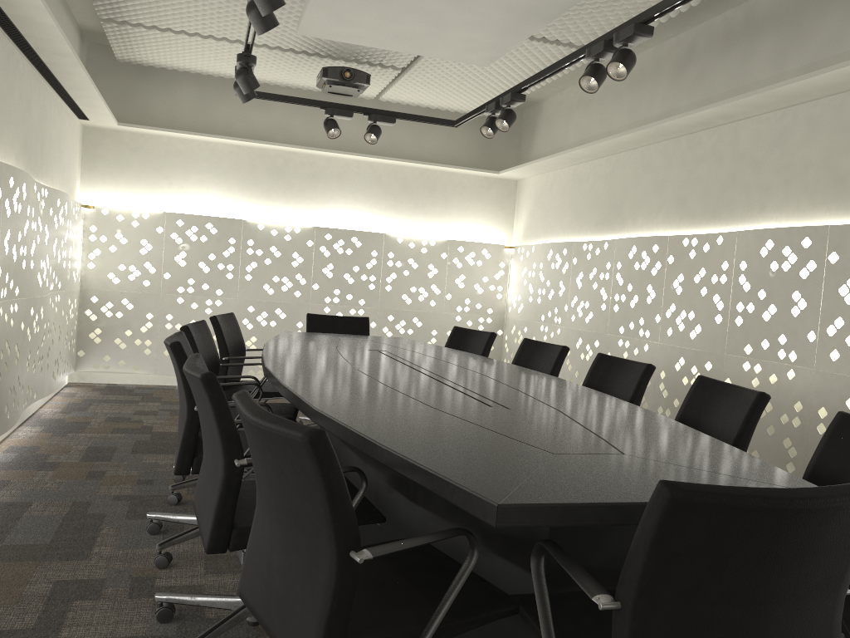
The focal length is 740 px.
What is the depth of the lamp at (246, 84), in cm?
390.6
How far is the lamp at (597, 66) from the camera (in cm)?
313.6
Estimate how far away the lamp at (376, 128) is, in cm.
478.0
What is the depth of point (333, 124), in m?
4.625
